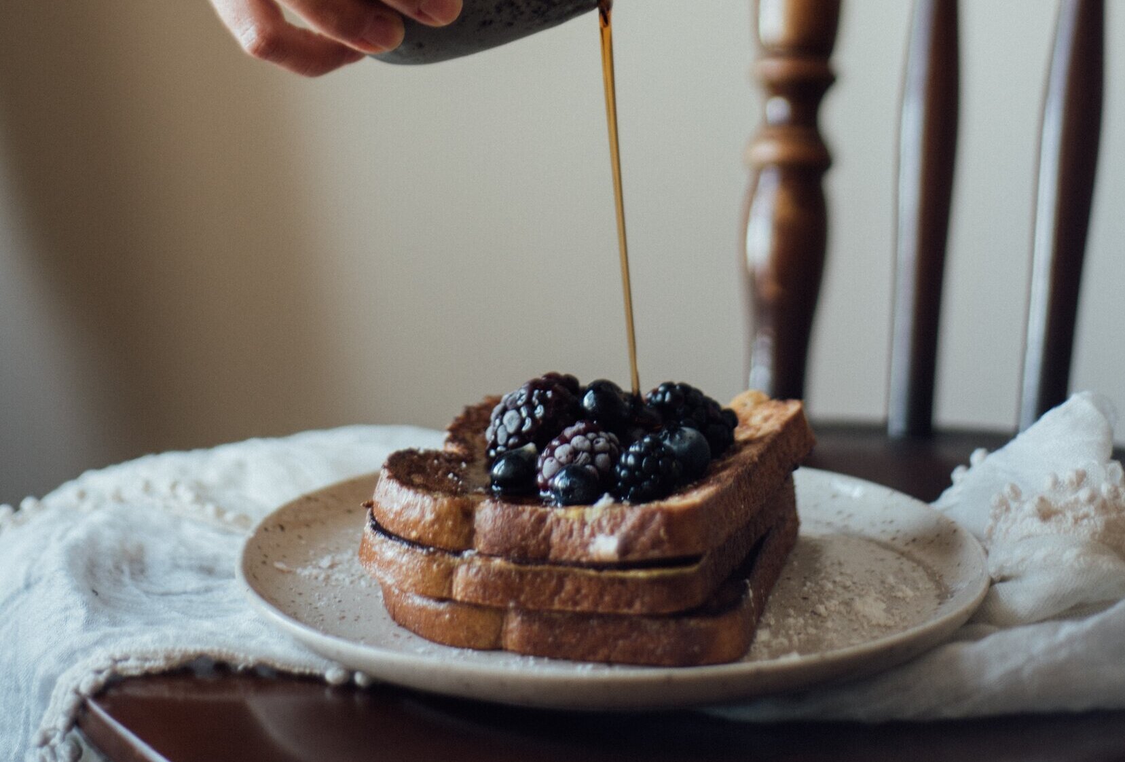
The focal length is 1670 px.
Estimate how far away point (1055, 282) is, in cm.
66.9
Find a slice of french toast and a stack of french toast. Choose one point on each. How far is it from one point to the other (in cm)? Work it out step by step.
Slice of french toast: pixel (597, 527), depth: about 44.2 cm
Stack of french toast: pixel (586, 542), depth: about 44.2 cm
Offset across the image: about 0.5 cm
Depth offset = 44.2 - 44.2 = 0.0 cm
Distance = sqrt(offset across the image^2 + depth offset^2) = sqrt(0.5^2 + 0.0^2) = 0.5 cm
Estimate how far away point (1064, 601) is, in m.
0.451
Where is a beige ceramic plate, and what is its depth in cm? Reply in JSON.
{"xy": [801, 643], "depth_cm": 44.4}
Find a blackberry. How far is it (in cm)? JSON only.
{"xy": [531, 414], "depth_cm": 50.2}
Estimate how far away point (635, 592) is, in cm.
43.5
